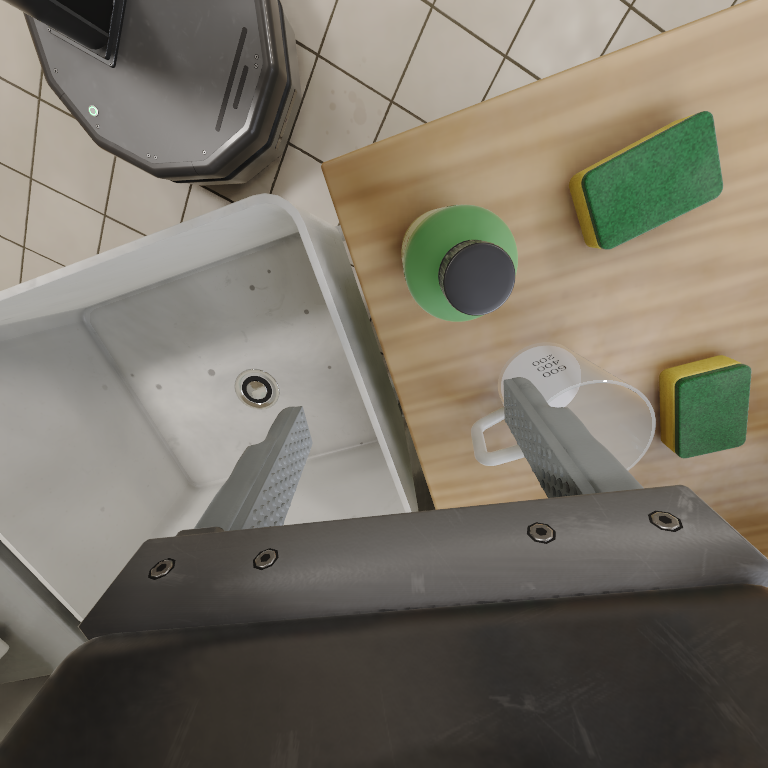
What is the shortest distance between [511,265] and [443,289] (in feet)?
0.107

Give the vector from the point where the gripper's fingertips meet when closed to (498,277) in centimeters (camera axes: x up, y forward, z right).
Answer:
(6.2, 1.0, 4.5)

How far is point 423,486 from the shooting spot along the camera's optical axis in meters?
0.869

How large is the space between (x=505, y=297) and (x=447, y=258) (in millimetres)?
33

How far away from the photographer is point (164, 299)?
26.95 inches

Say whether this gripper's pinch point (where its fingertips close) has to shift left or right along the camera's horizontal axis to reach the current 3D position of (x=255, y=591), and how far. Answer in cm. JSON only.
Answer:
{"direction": "left", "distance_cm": 3.1}

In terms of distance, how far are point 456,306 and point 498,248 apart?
3.1 cm

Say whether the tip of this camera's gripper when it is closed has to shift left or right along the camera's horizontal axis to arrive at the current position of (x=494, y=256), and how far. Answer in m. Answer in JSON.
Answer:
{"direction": "right", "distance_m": 0.042}

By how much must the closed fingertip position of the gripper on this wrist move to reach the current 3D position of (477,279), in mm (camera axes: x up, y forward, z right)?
(61, 11, 35)

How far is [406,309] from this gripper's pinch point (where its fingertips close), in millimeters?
223

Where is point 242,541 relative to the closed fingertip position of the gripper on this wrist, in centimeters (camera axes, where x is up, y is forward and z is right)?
(-1.9, -8.8, -3.7)

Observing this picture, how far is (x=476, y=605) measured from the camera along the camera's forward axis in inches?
2.21

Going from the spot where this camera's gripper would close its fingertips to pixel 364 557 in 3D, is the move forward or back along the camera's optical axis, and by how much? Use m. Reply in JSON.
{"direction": "back", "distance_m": 0.097}

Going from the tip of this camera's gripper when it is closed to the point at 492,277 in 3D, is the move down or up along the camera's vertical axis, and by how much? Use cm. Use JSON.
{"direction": "up", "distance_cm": 6.2}

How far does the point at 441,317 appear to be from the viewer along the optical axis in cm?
23.1

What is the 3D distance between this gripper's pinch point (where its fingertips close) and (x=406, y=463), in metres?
0.445

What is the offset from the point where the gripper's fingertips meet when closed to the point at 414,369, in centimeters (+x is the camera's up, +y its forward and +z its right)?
(2.8, 23.1, 2.4)

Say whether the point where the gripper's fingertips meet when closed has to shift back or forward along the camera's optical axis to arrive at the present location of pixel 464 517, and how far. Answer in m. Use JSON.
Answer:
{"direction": "back", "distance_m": 0.092}

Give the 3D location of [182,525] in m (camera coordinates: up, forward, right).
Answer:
(-0.288, 0.756, -0.409)

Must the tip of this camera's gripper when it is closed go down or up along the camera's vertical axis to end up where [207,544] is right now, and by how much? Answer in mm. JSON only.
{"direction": "down", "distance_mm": 20}
